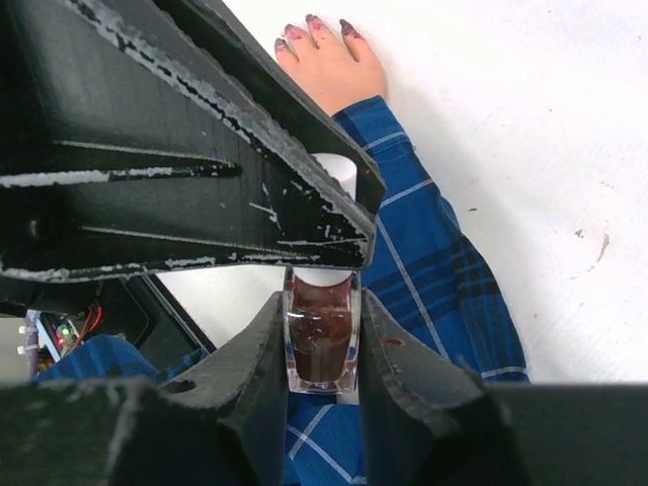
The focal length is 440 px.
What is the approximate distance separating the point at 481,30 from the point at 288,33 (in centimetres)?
17.5

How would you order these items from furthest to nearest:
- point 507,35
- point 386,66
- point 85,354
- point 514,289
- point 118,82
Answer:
point 386,66, point 507,35, point 514,289, point 85,354, point 118,82

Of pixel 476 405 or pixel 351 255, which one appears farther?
pixel 351 255

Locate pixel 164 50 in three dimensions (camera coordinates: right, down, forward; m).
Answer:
(-0.026, -0.032, 0.072)

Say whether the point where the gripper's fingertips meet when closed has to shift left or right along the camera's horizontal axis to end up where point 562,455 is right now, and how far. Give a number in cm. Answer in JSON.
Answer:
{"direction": "right", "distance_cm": 1.6}

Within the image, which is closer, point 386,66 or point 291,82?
point 291,82

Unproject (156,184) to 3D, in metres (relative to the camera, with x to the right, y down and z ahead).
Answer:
(-0.035, -0.012, 0.092)

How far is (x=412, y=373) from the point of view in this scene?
3.12 inches

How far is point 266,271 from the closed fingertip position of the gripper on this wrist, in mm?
223

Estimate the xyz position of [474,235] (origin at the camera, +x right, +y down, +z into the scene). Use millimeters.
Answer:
(105, -5, 303)

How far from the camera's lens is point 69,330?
43.0 centimetres

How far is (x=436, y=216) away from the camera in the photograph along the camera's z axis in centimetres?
27.6

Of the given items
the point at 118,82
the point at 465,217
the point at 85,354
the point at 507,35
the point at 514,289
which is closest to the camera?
the point at 118,82

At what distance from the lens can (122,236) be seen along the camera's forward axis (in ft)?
0.33

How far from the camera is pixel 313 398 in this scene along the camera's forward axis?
0.820 feet

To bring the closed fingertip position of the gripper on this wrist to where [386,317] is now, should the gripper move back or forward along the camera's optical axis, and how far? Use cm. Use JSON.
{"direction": "back", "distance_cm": 3.3}

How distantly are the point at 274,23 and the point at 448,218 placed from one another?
308 mm

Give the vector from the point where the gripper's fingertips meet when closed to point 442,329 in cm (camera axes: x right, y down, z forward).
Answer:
(6.9, 3.1, 10.3)

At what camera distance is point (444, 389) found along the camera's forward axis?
0.228ft

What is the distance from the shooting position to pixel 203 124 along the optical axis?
0.273ft

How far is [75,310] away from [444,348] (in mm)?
364

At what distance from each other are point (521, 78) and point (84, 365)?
1.124ft

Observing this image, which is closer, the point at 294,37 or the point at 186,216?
the point at 186,216

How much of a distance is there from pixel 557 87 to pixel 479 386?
0.31 meters

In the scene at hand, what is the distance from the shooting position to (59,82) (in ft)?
0.26

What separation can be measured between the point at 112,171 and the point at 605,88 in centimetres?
32.9

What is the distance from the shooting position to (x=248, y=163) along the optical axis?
3.45 inches
